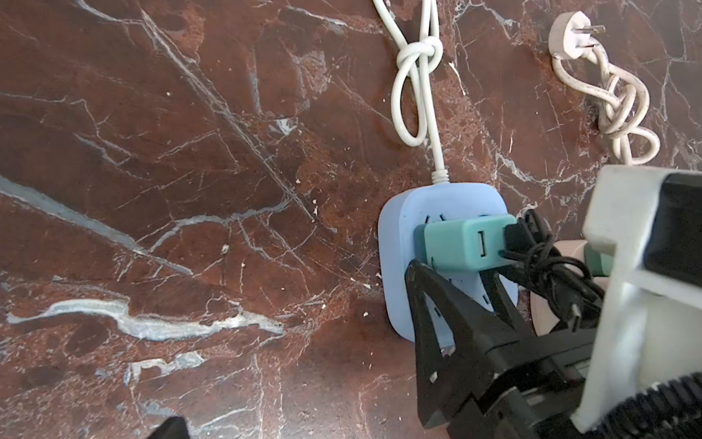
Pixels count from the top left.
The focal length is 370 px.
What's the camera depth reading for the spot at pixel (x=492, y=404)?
~14.3 cm.
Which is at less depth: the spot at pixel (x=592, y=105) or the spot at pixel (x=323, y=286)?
The spot at pixel (x=323, y=286).
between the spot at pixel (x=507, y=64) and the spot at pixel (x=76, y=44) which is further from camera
The spot at pixel (x=507, y=64).
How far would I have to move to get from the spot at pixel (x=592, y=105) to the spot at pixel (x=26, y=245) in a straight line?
~46.8 cm.
